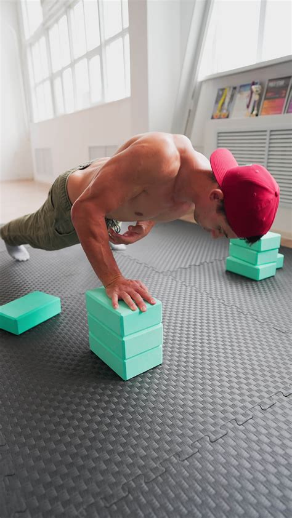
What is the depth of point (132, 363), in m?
1.20
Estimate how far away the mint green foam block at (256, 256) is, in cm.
194.5
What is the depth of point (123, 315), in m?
1.14
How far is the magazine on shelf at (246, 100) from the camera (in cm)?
294.1
